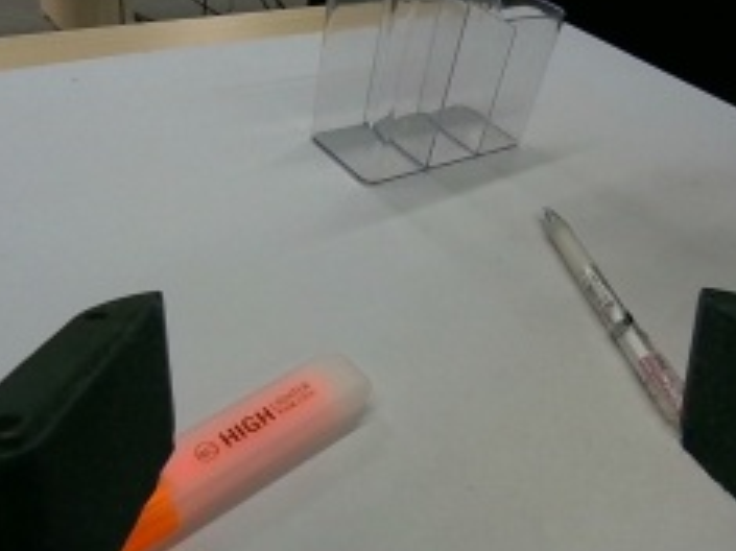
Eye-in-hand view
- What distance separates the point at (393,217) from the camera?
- 35.1 centimetres.
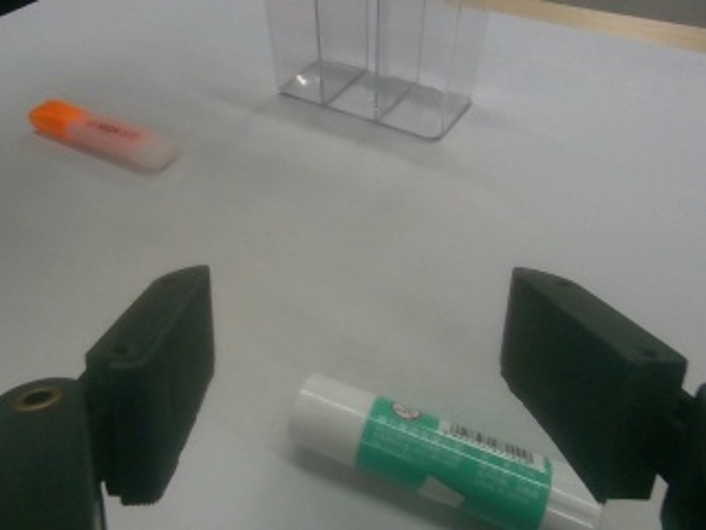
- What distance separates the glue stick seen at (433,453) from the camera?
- 15.0 centimetres.
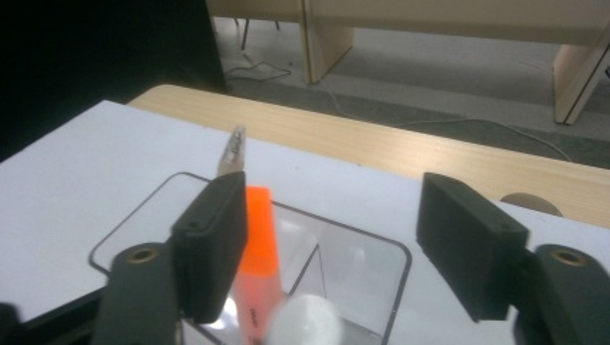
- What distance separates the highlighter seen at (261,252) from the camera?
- 12.3 centimetres.
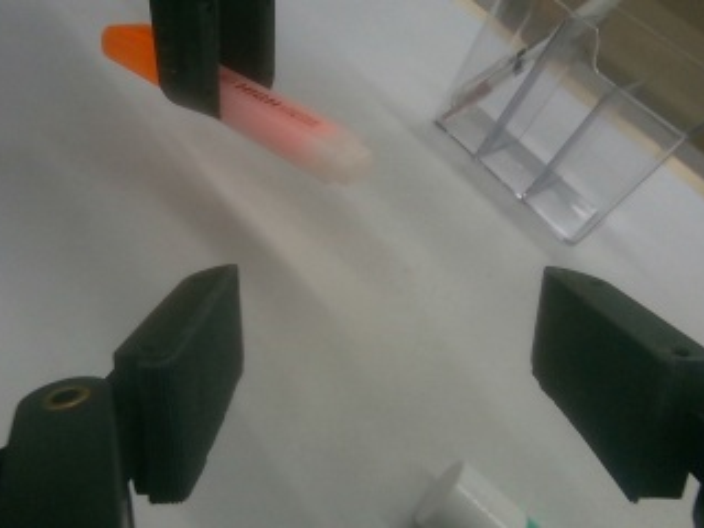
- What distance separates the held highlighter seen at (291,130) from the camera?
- 17.0 centimetres.
